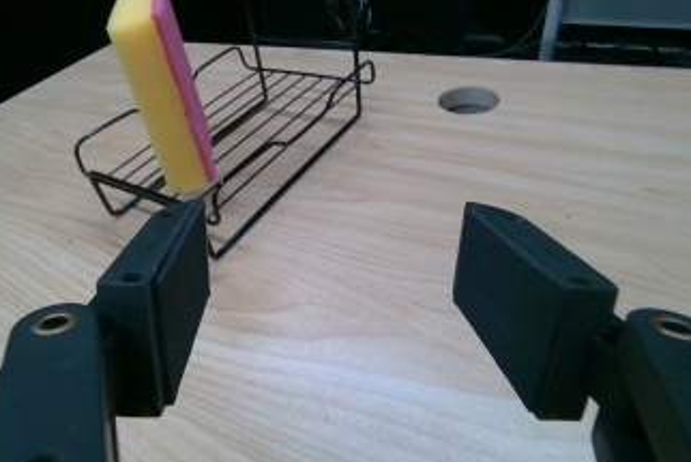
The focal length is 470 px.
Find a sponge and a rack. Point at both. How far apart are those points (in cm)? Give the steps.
Sponge: pixel (142, 29), depth ≈ 23.5 cm
Rack: pixel (282, 112), depth ≈ 43.9 cm
Difference across the image ≈ 6.6 cm
Depth difference = 43.9 - 23.5 = 20.4 cm
Total distance = sqrt(difference across the image^2 + depth difference^2) = sqrt(6.6^2 + 20.4^2) = 21.4 cm
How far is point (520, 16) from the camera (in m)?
1.832
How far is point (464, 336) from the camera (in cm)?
22.9
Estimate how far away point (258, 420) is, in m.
0.215
